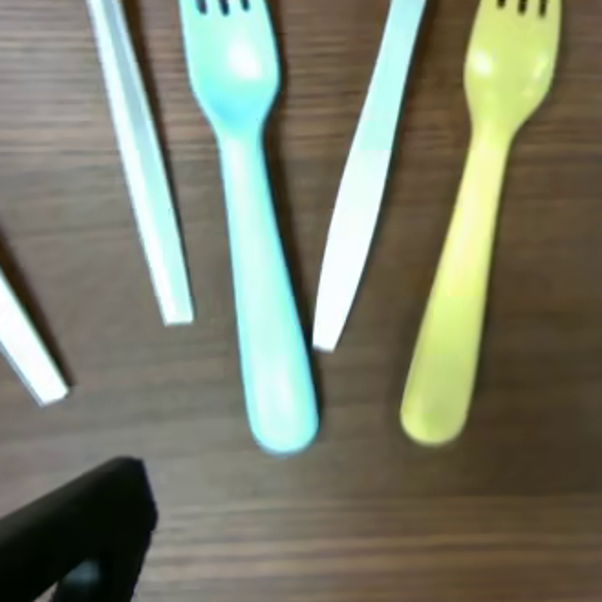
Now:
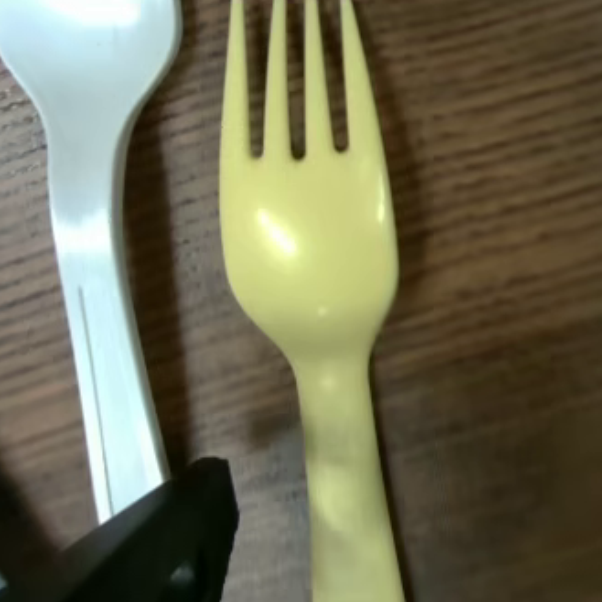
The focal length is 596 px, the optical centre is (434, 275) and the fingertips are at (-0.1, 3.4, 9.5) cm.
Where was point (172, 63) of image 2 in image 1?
out of view
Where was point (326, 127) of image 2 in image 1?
[537, 3]
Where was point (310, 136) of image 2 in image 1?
[528, 5]
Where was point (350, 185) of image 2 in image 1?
[540, 37]
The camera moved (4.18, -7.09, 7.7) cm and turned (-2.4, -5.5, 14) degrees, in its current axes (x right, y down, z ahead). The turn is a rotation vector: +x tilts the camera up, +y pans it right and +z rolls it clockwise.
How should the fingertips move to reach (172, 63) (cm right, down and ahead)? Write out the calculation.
In image 1: out of view, so can't triangulate
Estimated depth ≈ 9.2 cm
Right of the camera = (x − centre x) × depth / focal length = (172 − 434) × 9.2 / 596 = -4.0 cm
Down from the camera = (y − centre y) × depth / focal length = (63 − 275) × 9.2 / 596 = -3.3 cm
Offset = (right, down, depth) − fingertips = (-4.0, -3.3, 9.2) − (-0.1, 3.4, 9.5) = (-3.9, -6.7, -0.3) cm
If I closed now, would that point be between the fingertips? no
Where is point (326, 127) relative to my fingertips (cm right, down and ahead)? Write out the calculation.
In image 1: (537, 3)
Lens distortion: small
With the camera's turn undone = (537, 3) rotated by (2.4, 5.5, -14) degrees = (524, -57)
Disparity in x = 524 − 326 = 198 px
Pixels from centre = 524 − 434 = 90 px
Depth = (focal length × move right − pixels from centre × move ahead) / disparity = (596 × 4.18 − 90 × 7.7) / 198 = (2491.28 − 693) / 198 = 1798.28 / 198 = 9.1 cm
Right of the camera = (x − centre x) × depth / focal length = (326 − 434) × 9.1 / 596 = -1.6 cm
Down from the camera = (y − centre y) × depth / focal length = (127 − 275) × 9.1 / 596 = -2.3 cm
Offset = (right, down, depth) − fingertips = (-1.6, -2.3, 9.1) − (-0.1, 3.4, 9.5) = (-1.5, -5.7, -0.4) cm
If I closed now, would that point be between the fingertips? no
